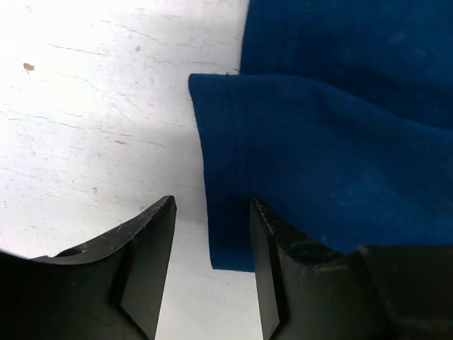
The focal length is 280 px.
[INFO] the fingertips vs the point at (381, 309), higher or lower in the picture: Higher.
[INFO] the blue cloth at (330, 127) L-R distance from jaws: Right by 57 millimeters.
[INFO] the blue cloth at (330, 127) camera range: 130 millimeters.
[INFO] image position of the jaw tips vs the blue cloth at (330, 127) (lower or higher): Lower.
